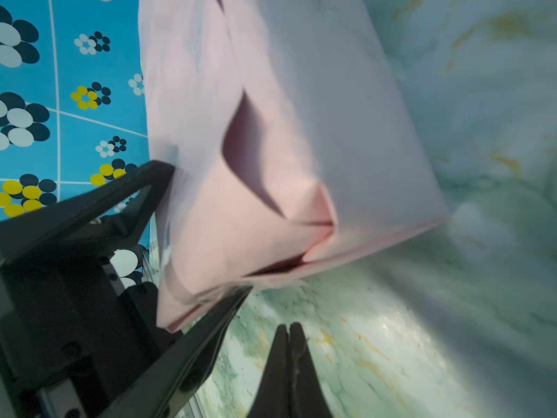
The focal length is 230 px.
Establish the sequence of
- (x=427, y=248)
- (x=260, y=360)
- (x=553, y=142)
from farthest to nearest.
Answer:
(x=260, y=360)
(x=427, y=248)
(x=553, y=142)

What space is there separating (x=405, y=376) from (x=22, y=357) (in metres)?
0.16

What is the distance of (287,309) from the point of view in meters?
0.17

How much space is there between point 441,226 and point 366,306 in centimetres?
5.2

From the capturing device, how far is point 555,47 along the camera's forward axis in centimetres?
6.4

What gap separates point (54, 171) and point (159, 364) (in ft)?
2.14

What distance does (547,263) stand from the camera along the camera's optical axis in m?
0.07

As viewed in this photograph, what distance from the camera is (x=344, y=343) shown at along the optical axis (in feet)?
0.42

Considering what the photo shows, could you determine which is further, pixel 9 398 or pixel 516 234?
pixel 9 398

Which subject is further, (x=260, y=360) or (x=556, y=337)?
(x=260, y=360)

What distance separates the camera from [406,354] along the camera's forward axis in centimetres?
10.2

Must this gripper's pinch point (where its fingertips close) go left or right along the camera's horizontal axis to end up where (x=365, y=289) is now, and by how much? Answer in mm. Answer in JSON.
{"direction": "right", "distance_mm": 41}

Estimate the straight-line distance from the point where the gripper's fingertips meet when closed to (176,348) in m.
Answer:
0.05

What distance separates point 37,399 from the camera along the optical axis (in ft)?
0.35

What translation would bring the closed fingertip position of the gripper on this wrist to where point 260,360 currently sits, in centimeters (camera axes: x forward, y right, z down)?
(10.3, -1.8, 7.1)

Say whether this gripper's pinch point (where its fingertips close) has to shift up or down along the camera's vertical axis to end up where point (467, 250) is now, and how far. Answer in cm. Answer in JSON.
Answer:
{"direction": "up", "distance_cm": 3.4}

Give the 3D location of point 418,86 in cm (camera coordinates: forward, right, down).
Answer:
(9.4, 5.9, -4.8)

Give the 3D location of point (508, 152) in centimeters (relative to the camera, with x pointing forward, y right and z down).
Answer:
(7.3, 7.6, -1.7)

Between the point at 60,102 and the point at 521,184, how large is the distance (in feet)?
2.43

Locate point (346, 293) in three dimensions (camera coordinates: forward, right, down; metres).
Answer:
(0.127, 0.037, 0.043)

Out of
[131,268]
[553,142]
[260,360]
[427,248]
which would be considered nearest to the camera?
[553,142]

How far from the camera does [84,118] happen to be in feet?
1.79

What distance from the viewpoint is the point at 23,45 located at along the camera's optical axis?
469mm

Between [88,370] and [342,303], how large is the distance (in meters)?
0.13

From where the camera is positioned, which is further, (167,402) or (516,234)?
(167,402)

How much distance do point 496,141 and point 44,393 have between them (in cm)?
20.3

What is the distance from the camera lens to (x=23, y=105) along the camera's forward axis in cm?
49.0
